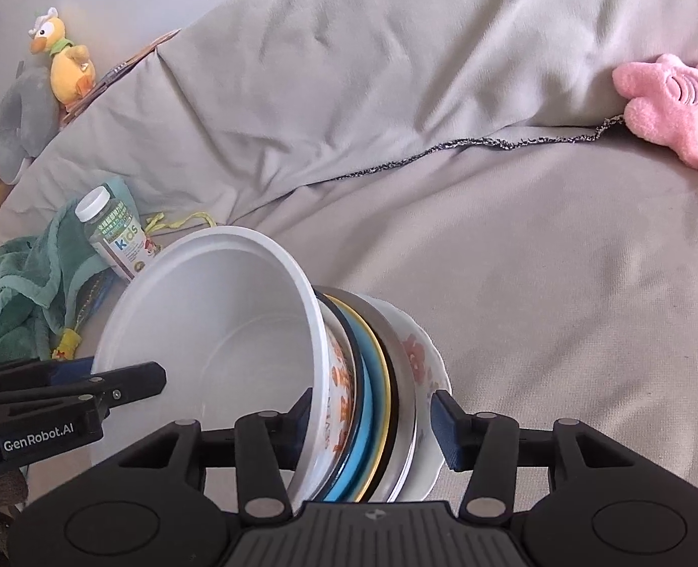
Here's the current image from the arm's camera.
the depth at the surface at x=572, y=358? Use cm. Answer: Looks like 21.5 cm.
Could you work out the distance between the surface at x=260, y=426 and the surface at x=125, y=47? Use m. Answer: They're about 0.902 m apart.
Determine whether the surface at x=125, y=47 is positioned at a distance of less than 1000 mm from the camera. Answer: Yes
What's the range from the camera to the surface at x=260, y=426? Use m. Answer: It's 0.087 m away.
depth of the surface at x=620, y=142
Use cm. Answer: Maybe 31.9 cm.
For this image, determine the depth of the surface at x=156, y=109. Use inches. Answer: Approximately 19.2 in.
